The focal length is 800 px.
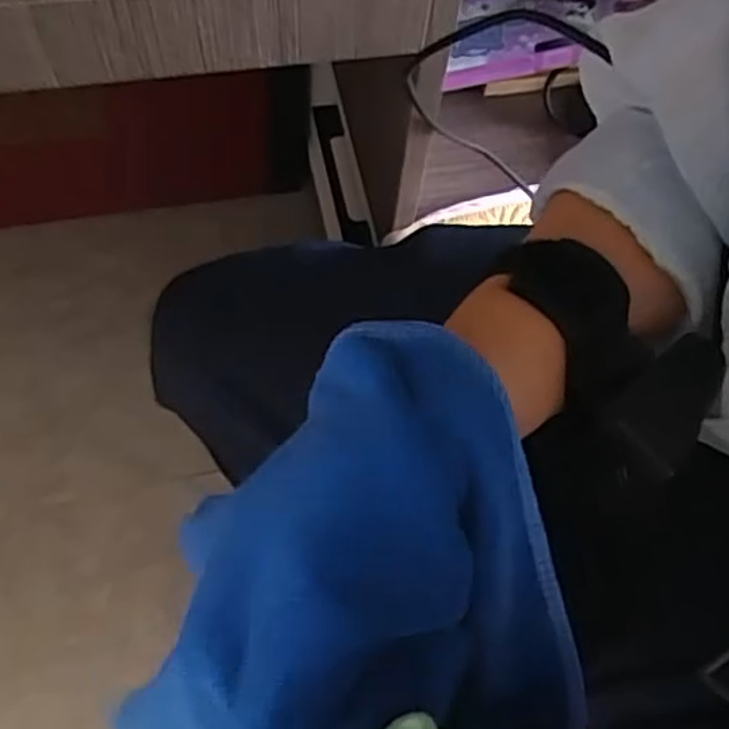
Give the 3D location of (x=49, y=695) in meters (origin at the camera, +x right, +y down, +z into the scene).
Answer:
(-0.333, 0.345, 0.925)

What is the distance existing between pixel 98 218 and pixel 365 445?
1013mm

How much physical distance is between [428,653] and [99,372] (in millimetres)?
929

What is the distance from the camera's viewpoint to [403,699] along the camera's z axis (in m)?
0.218

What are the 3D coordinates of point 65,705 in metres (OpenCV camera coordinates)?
(-0.316, 0.355, 0.925)

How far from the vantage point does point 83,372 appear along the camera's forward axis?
107.4 cm

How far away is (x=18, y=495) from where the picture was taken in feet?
3.307

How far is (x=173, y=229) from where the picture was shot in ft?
3.668

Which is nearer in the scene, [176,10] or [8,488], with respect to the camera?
[176,10]

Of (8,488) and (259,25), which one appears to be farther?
(8,488)

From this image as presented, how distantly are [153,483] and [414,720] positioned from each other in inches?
34.11

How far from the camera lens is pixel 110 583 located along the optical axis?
3.216ft

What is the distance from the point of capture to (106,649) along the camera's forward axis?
953 millimetres

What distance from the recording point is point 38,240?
1.112 metres

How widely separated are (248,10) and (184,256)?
71.6cm

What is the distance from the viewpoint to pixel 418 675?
0.221m

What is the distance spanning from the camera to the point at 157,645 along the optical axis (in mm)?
974

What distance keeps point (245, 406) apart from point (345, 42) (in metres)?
0.255

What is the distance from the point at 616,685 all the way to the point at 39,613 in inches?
30.09

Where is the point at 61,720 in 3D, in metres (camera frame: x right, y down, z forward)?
(-0.317, 0.368, 0.920)
